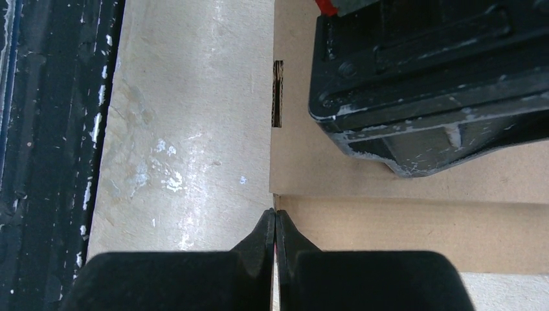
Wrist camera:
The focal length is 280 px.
Ignoring left-right and up-down, how far ahead of the fingers along the gripper's pointing direction is the box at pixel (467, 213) (metres)? A rough figure will do. Number only.
Answer:
0.01
